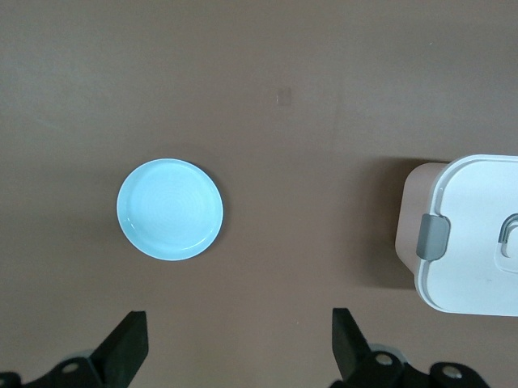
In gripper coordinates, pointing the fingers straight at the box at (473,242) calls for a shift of 30.9 cm right and 2.5 cm down.
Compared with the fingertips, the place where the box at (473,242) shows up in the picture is higher.
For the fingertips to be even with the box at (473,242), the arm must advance 27.3 cm.
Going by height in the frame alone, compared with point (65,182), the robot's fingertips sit lower.
